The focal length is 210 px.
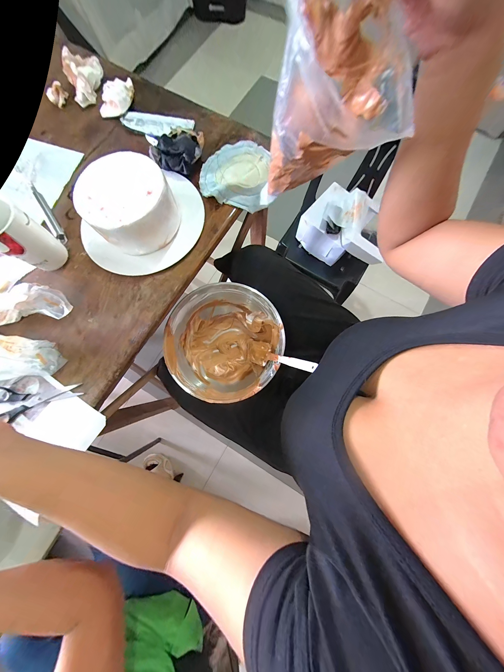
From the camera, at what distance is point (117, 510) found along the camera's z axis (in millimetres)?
235

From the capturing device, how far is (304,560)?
0.173 metres

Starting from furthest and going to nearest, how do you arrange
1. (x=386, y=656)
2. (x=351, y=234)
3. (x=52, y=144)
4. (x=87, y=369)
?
1. (x=351, y=234)
2. (x=52, y=144)
3. (x=87, y=369)
4. (x=386, y=656)

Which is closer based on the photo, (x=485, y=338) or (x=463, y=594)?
(x=463, y=594)

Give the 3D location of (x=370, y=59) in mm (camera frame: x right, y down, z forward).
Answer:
(91, -212, 162)

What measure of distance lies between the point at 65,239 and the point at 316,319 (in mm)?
529

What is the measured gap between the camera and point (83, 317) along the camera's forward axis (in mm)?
388

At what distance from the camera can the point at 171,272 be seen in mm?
402

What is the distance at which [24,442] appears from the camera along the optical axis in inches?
9.19

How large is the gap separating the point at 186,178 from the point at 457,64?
0.414 meters

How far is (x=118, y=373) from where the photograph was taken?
1.217 feet

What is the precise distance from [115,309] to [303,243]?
76.3 centimetres

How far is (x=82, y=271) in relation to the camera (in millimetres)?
407

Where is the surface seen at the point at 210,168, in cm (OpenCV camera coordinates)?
(-8.6, -34.7, 43.9)

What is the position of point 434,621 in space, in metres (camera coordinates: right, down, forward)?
(0.098, 0.153, 0.114)

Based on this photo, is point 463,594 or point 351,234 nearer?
point 463,594

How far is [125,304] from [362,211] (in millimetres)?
821

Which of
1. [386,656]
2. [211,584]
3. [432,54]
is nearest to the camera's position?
[386,656]

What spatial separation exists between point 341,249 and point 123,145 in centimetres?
69.5

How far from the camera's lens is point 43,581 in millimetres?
342

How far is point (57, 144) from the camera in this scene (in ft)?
1.566

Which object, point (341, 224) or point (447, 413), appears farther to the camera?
point (341, 224)

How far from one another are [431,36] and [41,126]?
0.744m
